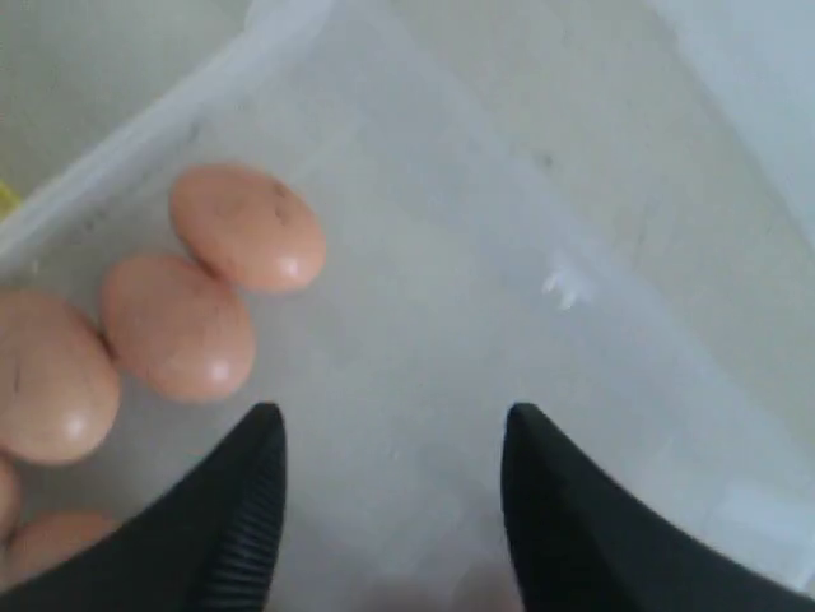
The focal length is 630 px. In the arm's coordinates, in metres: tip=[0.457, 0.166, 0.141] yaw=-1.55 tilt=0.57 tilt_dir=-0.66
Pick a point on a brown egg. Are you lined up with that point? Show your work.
Brown egg: at (242, 222)
Spot straight below the gripper: (264, 382)
Error right in the picture ≈ -0.018 m
Error up in the picture ≈ 0.057 m
Picture right, in the arm's axes = (cos(yaw), sin(yaw)) = (cos(-1.55), sin(-1.55)) = (0.021, -1.000)
Picture up, in the arm's axes = (-sin(yaw), cos(yaw)) = (1.000, 0.021)
Move = error right * picture right + error up * picture up = -0.018 * (0.021, -1.000) + 0.057 * (1.000, 0.021) = (0.057, 0.019) m
Target = tip + move = (0.457, 0.166) + (0.057, 0.019) = (0.514, 0.185) m
Length of the move = sqrt(0.057^2 + 0.019^2) = 0.060 m
Lined up (within 0.02 m)? 0.060 >= 0.02, so no
